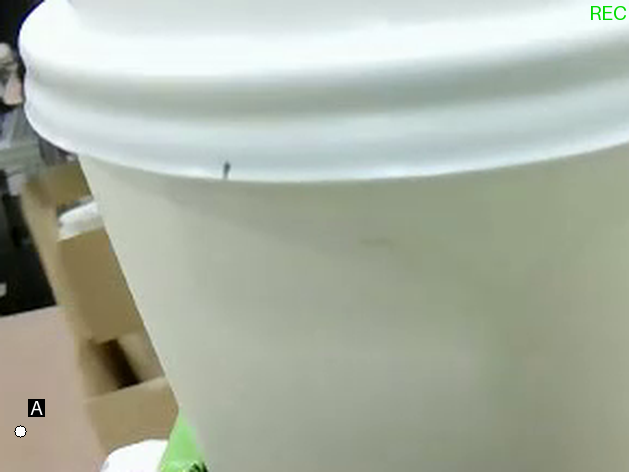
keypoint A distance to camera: 78.7 cm.
